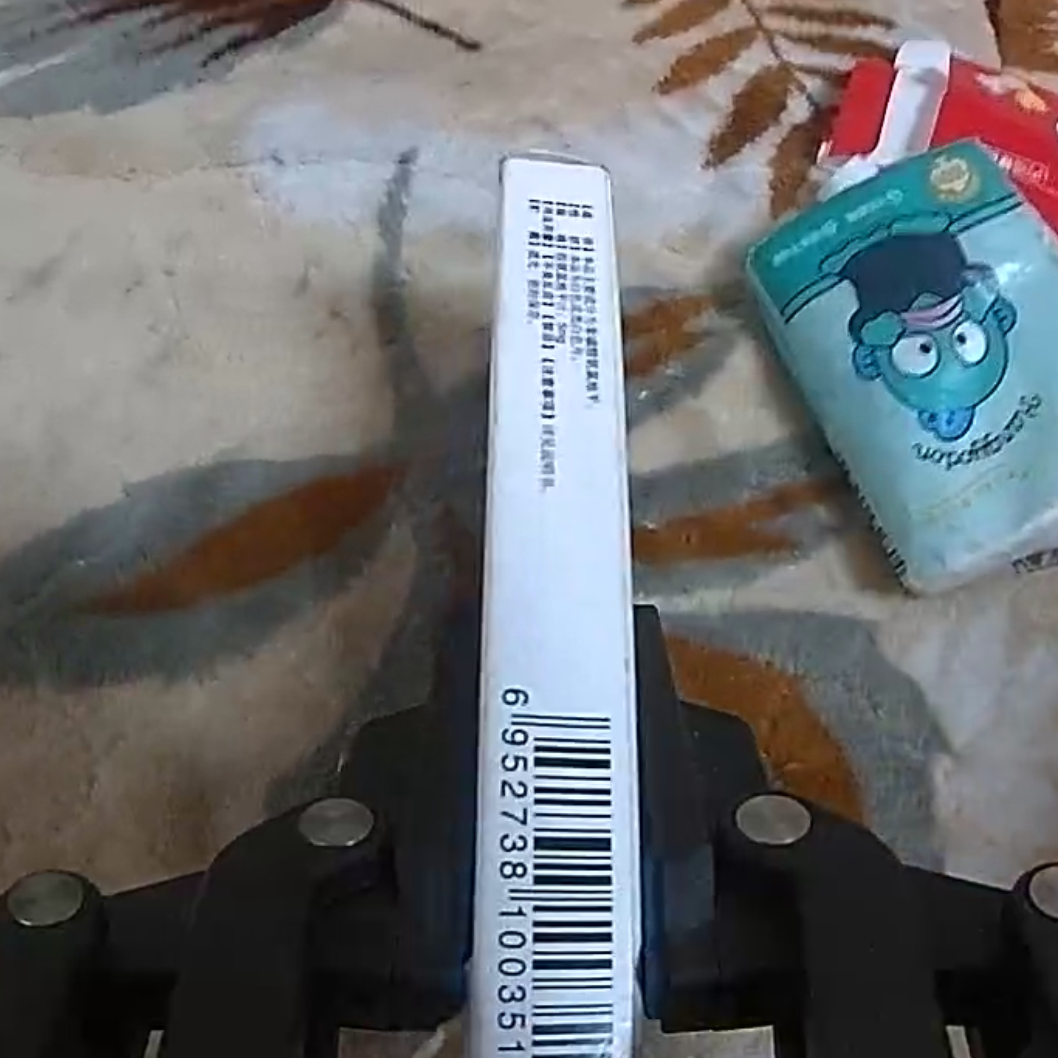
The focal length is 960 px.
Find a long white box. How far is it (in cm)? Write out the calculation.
Pixel: (555, 584)
Endpoints: (480, 656), (634, 658)
Span in pixels = sqrt((634 - 480)**2 + (658 - 656)**2) = 154 px
Real span ~ 1.3 cm
Depth = focal length * real span / span in pixels = 960 * 1.3 / 154 = 8.1 cm
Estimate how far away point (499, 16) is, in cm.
22.7
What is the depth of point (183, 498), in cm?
13.1
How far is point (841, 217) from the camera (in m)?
0.169
